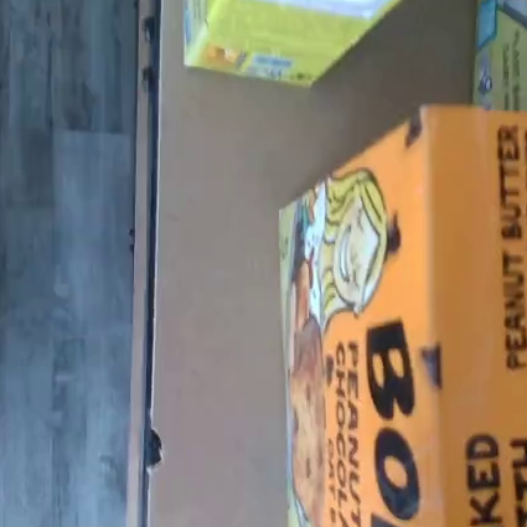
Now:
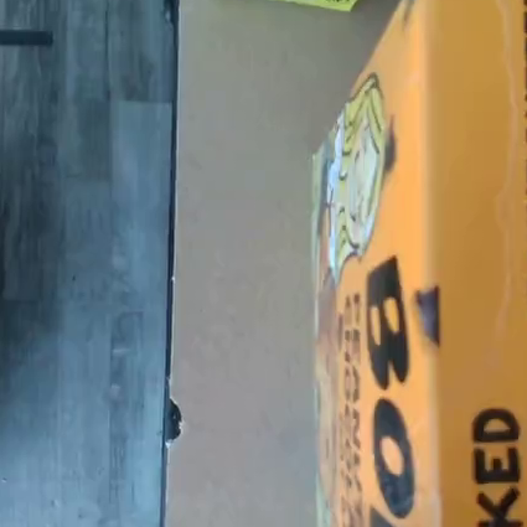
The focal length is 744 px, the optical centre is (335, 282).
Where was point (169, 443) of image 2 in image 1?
[150, 468]
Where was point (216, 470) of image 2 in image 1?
[194, 491]
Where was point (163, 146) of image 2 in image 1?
[106, 175]
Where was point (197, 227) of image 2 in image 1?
[177, 275]
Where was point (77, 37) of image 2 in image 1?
[19, 68]
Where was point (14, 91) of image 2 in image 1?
out of view
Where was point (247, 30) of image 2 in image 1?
[220, 102]
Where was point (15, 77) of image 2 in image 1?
out of view
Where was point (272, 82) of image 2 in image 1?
[242, 148]
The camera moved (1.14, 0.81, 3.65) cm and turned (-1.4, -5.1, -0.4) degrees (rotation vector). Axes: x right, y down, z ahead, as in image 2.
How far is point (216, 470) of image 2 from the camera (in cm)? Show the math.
Match in image 1: (194, 491)
Lens distortion: small
Without the rotation = (194, 491) rotated by (1.4, 5.1, 0.4) degrees = (261, 468)
Disparity in x = 261 − 216 = 45 px
Pixels from centre = 261 − 335 = -74 px
Depth = (focal length × move right − pixels from centre × move ahead) / disparity = (744 × 1.14 − (-74) × 3.65) / 45 = (848.16 − (-270.1)) / 45 = 1118.26 / 45 = 24.9 cm
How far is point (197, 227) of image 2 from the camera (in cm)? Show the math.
Match in image 1: (177, 275)
Lens distortion: small
Without the rotation = (177, 275) rotated by (1.4, 5.1, 0.4) degrees = (245, 256)
Disparity in x = 245 − 197 = 48 px
Pixels from centre = 245 − 335 = -90 px
Depth = (focal length × move right − pixels from centre × move ahead) / disparity = (744 × 1.14 − (-90) × 3.65) / 48 = (848.16 − (-328.5)) / 48 = 1176.66 / 48 = 24.5 cm
